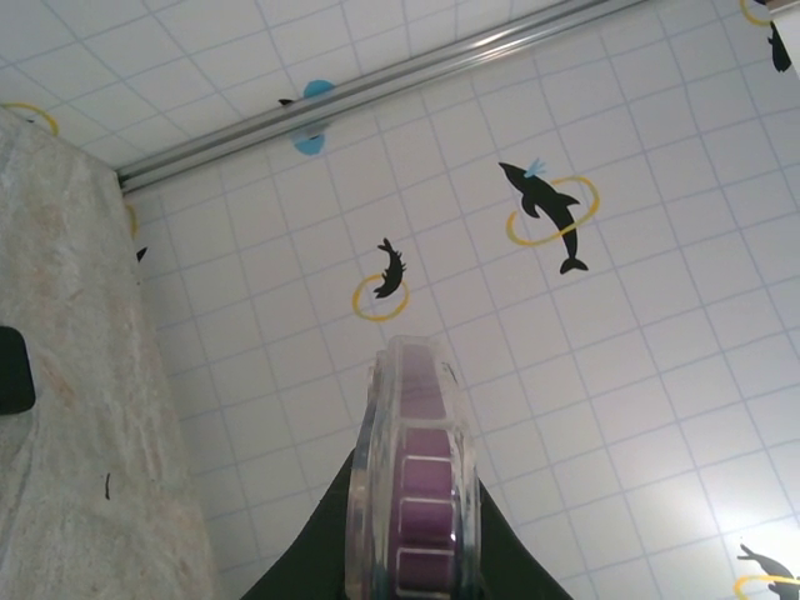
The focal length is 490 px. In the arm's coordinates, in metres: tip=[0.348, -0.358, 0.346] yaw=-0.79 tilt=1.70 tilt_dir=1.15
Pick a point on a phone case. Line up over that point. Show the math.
Phone case: at (419, 475)
Going straight down, the gripper lands: left of the image
Gap right in the image ≈ -0.010 m (as if seen from straight overhead; perspective puts the point's pixel right of the landing spot)
Gap up in the image ≈ -0.026 m
Image right, in the arm's axes = (cos(yaw), sin(yaw)) = (cos(-0.79), sin(-0.79)) = (0.704, -0.710)
Image up, in the arm's axes = (-sin(yaw), cos(yaw)) = (0.710, 0.704)
Move = gap right * image right + gap up * image up = -0.010 * (0.704, -0.710) + (-0.026) * (0.710, 0.704) = (-0.025, -0.011) m
Goal = tip + move = (0.348, -0.358) + (-0.025, -0.011) = (0.323, -0.369) m
Length of the move = sqrt((-0.025)^2 + (-0.011)^2) = 0.027 m
Lined up before the move (within 0.02 m)? 0.027 >= 0.02, so no
